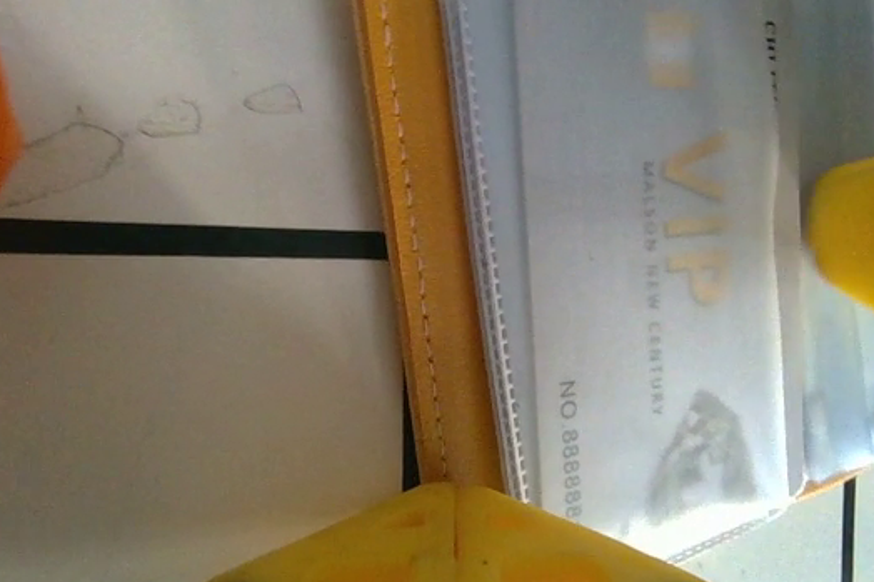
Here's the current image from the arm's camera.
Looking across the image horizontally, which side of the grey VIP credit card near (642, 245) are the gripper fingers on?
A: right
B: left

B

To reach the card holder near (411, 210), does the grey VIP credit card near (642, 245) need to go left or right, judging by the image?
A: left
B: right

A

